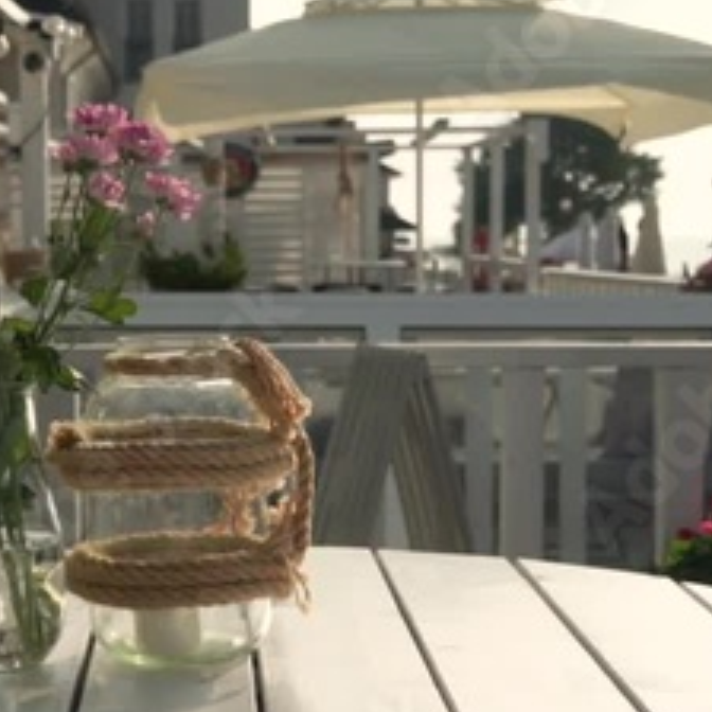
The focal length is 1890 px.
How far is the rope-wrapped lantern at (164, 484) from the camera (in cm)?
183.8
